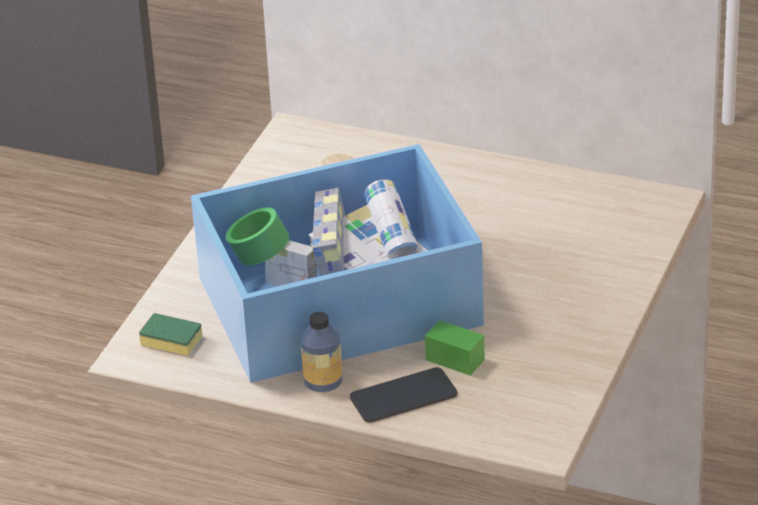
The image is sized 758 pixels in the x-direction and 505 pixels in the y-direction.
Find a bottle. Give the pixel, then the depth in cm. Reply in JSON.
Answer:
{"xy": [321, 354], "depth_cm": 428.3}

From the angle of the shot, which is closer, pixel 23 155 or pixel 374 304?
pixel 374 304

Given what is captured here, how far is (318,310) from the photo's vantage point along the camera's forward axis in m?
4.317

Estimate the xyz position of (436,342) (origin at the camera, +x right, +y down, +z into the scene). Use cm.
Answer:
(9.2, 14.5, 434.7)

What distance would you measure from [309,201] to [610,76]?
565 mm

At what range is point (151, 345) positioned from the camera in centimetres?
443.3

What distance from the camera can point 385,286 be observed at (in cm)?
433.5

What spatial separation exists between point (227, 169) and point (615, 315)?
1869 mm

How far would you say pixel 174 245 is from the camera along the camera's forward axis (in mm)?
5929

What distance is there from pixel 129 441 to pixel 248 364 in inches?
44.40

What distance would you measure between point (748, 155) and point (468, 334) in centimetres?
192.2

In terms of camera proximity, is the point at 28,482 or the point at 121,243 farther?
the point at 121,243

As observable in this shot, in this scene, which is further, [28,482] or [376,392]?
[28,482]

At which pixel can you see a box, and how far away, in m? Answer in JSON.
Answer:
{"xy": [328, 232], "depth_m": 4.413}

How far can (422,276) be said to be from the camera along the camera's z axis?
4.348 meters

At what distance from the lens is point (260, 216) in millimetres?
4507

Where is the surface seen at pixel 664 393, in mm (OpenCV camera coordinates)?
(528, 261, 5027)

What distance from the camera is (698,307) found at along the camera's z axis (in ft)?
16.010

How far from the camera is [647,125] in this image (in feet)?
15.384
